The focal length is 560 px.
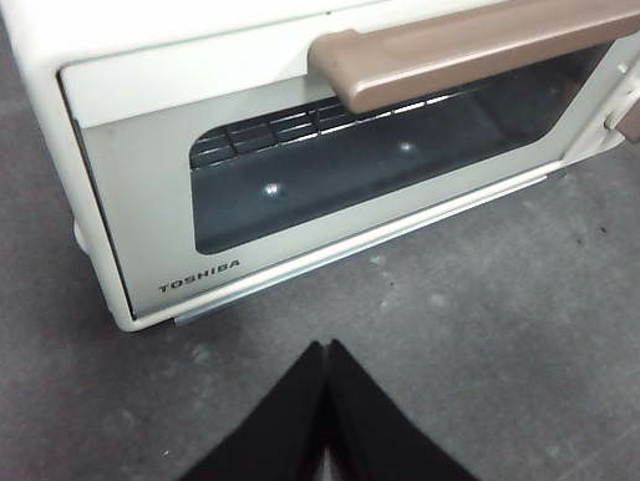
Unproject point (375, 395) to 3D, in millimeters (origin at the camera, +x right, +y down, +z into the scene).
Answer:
(9, 25, 94)

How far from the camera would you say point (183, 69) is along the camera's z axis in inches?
6.33

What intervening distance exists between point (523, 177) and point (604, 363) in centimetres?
12.7

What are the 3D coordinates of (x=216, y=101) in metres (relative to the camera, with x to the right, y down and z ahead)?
(-0.033, -0.044, 0.178)

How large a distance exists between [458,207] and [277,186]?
118 mm

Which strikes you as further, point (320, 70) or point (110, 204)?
point (110, 204)

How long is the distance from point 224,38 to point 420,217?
0.21 metres

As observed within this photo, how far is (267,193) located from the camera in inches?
13.72

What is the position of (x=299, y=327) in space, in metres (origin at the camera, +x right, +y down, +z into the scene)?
(-0.012, 0.051, 0.334)

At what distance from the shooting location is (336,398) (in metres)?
0.10

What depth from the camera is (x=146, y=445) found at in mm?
289

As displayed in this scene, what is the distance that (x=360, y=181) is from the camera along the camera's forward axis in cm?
36.7

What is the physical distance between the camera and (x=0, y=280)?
1.065ft

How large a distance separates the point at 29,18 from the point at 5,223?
23.1 centimetres

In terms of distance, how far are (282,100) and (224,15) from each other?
0.04 metres

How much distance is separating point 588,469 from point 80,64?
0.32 m

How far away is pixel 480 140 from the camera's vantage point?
0.40 m

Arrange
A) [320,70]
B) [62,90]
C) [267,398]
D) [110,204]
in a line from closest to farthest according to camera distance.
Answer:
1. [267,398]
2. [62,90]
3. [320,70]
4. [110,204]

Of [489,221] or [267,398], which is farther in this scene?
[489,221]

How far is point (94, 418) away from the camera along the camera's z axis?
0.959 ft

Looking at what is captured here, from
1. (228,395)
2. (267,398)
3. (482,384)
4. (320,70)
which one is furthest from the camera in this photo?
(482,384)

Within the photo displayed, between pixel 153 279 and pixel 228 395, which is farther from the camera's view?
pixel 228 395

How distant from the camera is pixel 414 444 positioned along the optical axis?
7.9cm
